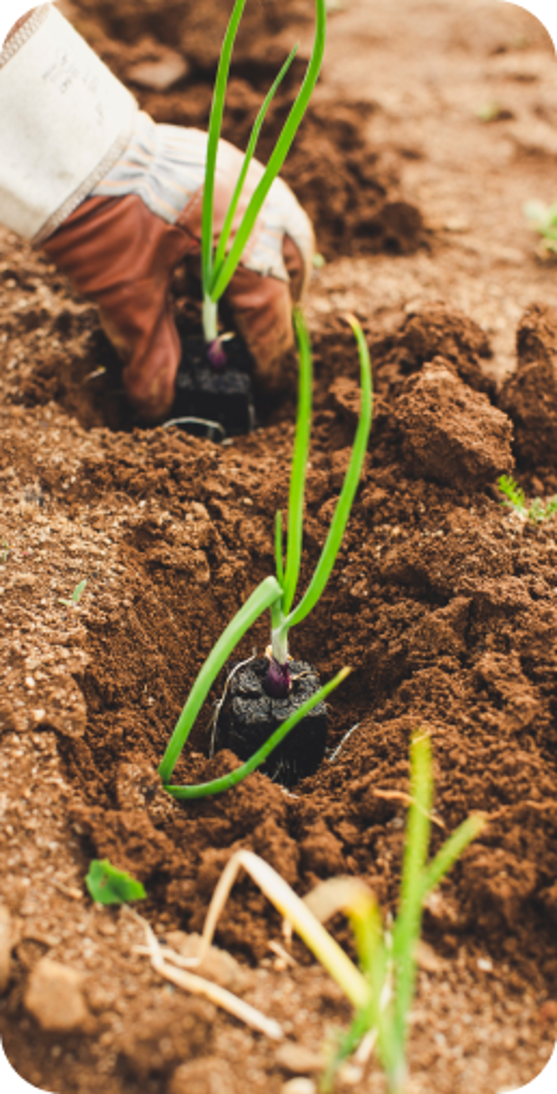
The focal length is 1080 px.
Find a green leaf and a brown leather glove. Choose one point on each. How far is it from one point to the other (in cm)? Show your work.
Green leaf: pixel (344, 490), depth ≈ 34.4 cm
Brown leather glove: pixel (145, 270), depth ≈ 49.8 cm
Offset in the image plane ≈ 13.7 cm
Depth offset = 49.8 − 34.4 = 15.4 cm
Total distance = √(offset in the image plane² + depth offset²) = √(13.7² + 15.4²) = 20.6 cm
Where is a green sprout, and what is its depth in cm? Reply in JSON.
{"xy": [283, 579], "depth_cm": 37.4}
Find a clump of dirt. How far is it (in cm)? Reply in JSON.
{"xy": [452, 430], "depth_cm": 45.8}
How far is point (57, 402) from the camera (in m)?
0.527
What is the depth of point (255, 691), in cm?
41.5
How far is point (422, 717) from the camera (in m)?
0.401
